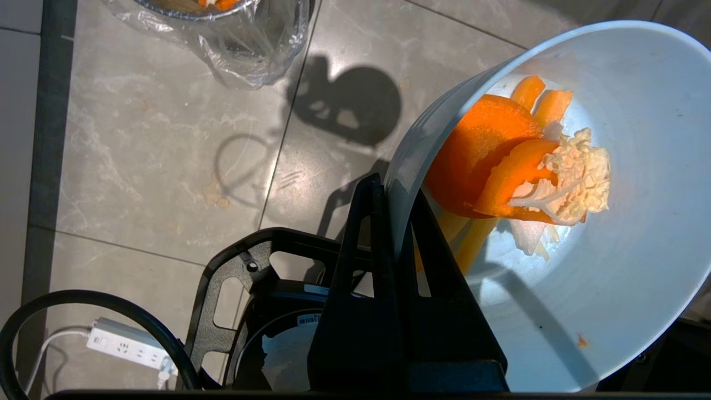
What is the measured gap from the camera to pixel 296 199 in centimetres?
72.6

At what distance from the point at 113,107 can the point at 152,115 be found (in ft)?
0.214

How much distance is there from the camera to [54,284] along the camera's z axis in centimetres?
72.7

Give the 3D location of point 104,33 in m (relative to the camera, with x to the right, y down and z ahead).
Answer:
(-0.420, -0.287, 0.593)

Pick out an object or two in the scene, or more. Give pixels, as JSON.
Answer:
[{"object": "dish", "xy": [583, 266]}]

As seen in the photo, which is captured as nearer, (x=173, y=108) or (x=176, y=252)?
(x=173, y=108)

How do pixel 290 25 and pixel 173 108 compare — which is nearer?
pixel 290 25

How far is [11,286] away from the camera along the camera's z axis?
591 mm

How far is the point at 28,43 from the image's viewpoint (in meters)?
0.484

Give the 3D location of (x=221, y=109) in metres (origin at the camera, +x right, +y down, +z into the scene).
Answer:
(-0.246, -0.174, 0.655)

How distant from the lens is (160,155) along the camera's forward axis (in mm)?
670

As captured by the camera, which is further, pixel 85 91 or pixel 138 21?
pixel 85 91

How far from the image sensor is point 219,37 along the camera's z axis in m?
0.376

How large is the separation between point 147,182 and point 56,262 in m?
0.260

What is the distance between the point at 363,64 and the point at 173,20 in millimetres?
364

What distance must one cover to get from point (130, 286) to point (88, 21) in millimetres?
502

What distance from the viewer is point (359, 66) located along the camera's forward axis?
2.157 ft

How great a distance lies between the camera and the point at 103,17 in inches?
23.04
